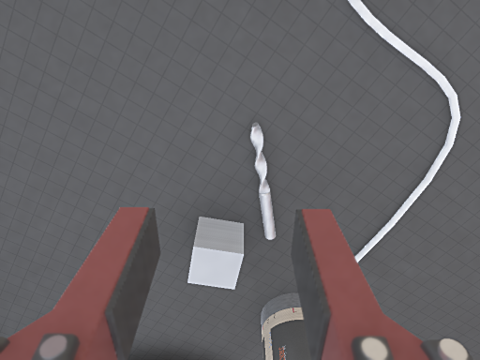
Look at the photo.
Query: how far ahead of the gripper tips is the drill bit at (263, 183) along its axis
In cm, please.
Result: Approximately 9.8 centimeters.
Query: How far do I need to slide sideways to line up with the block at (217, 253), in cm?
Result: It's 1.0 centimeters left.
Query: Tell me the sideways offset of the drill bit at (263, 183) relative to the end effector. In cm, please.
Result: 2.1 centimeters right to line up with the drill bit at (263, 183).
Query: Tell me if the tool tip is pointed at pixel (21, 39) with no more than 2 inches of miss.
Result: no
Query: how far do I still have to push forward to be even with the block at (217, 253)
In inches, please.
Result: About 2.9 inches along the axis.
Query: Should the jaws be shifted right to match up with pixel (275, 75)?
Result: yes
